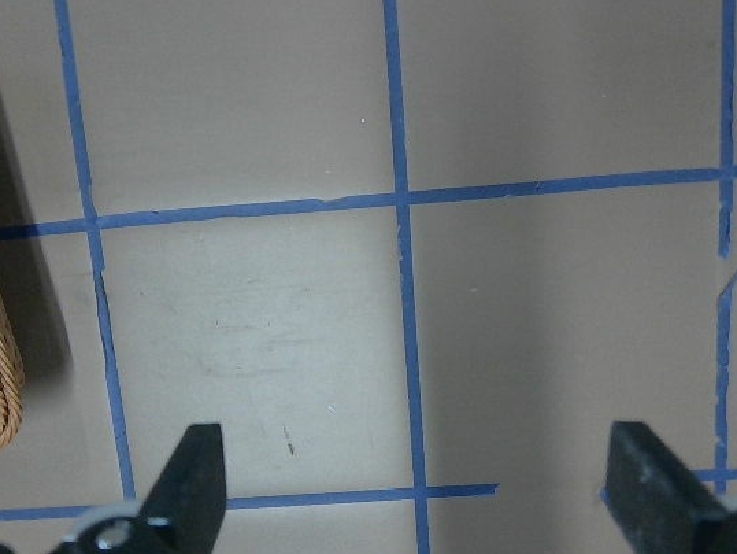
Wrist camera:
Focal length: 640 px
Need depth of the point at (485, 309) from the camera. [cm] Around 49.2 centimetres.
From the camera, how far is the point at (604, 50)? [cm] About 45.9 centimetres.
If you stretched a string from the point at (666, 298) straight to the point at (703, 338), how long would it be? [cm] 4.4 centimetres
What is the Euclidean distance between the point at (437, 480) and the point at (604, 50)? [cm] Straight line: 35.0 centimetres.
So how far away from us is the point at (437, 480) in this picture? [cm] Maybe 51.5 centimetres.
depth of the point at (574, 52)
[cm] It's 46.0 centimetres away.
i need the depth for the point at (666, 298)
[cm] Roughly 48.6 centimetres.
